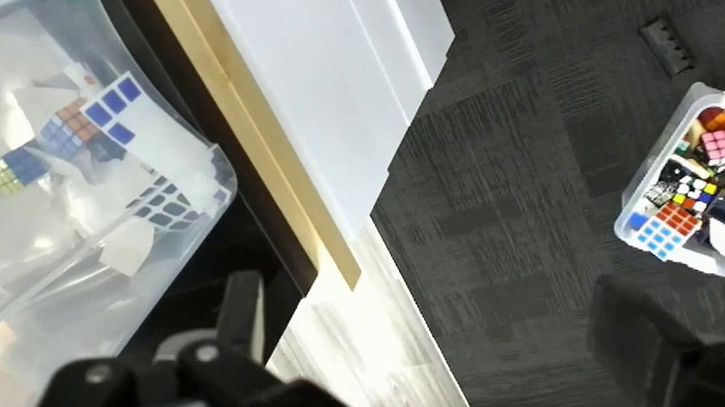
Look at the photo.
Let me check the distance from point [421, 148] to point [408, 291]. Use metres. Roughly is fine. 0.4 metres
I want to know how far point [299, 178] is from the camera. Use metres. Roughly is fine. 0.5 metres
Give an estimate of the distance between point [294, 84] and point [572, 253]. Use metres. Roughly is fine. 1.1 metres
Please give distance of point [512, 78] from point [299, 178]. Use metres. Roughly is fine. 0.9 metres
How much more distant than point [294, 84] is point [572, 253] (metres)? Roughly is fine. 0.9 metres
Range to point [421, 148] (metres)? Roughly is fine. 1.5 metres
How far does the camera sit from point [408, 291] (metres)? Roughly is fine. 1.7 metres
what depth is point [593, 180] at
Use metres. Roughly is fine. 1.4 metres
